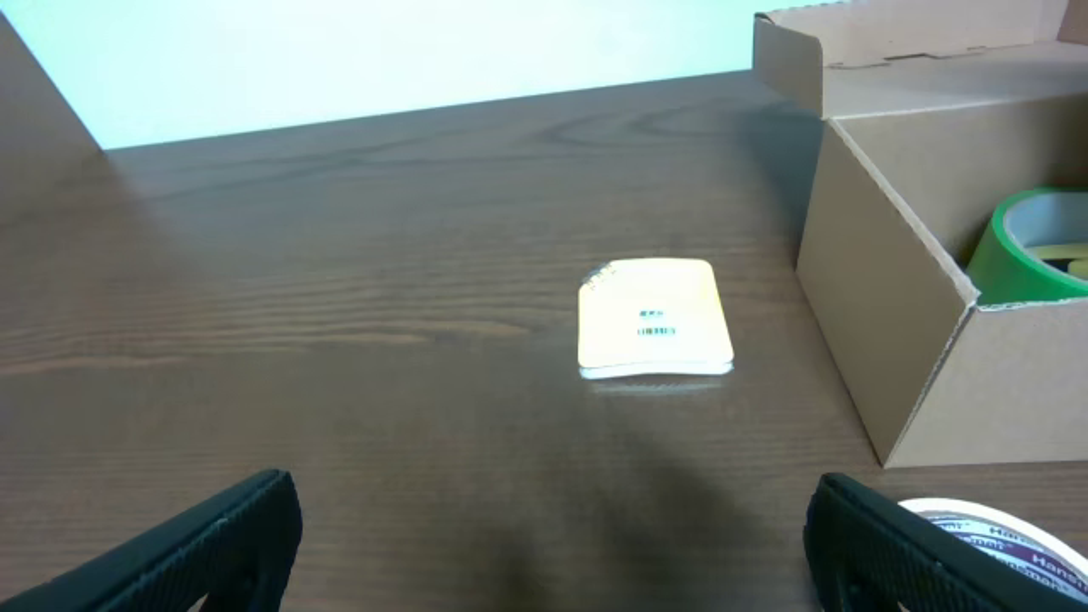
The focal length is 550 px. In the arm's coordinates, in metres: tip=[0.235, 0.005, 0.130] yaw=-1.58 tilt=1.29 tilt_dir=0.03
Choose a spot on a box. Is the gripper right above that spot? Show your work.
Box: at (942, 84)
Spot straight below the gripper: below the image
Gap right in the image ~ 0.212 m
Gap up in the image ~ 0.259 m
Image right, in the arm's axes = (cos(yaw), sin(yaw)) = (cos(-1.58), sin(-1.58)) = (-0.009, -1.000)
Image up, in the arm's axes = (-sin(yaw), cos(yaw)) = (1.000, -0.009)
Move = gap right * image right + gap up * image up = 0.212 * (-0.009, -1.000) + 0.259 * (1.000, -0.009) = (0.257, -0.214) m
Goal = tip + move = (0.235, 0.005) + (0.257, -0.214) = (0.492, -0.209) m
Distance to move = sqrt(0.257**2 + (-0.214)**2) = 0.334 m
Lined up (within 0.02 m)? 0.334 >= 0.02, so no
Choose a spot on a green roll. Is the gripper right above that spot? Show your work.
Green roll: at (1037, 223)
Spot straight below the gripper: below the image
Gap right in the image ~ 0.242 m
Gap up in the image ~ 0.192 m
Image right, in the arm's axes = (cos(yaw), sin(yaw)) = (cos(-1.58), sin(-1.58)) = (-0.009, -1.000)
Image up, in the arm's axes = (-sin(yaw), cos(yaw)) = (1.000, -0.009)
Move = gap right * image right + gap up * image up = 0.242 * (-0.009, -1.000) + 0.192 * (1.000, -0.009) = (0.190, -0.244) m
Goal = tip + move = (0.235, 0.005) + (0.190, -0.244) = (0.425, -0.239) m
Distance to move = sqrt(0.190**2 + (-0.244)**2) = 0.309 m
Lined up (within 0.02 m)? 0.309 >= 0.02, so no
